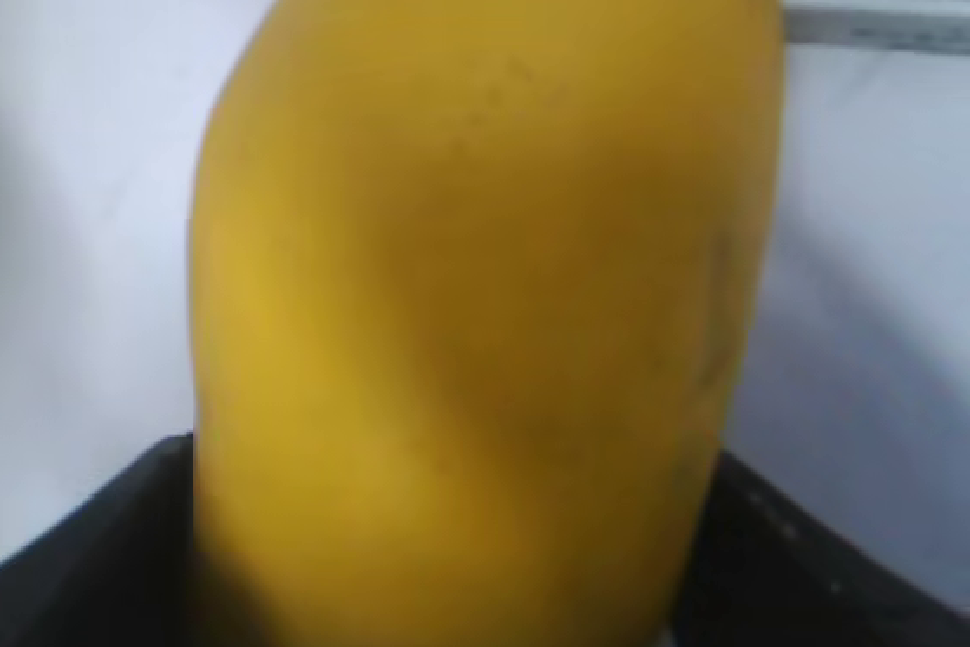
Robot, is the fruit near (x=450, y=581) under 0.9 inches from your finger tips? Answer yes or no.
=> No
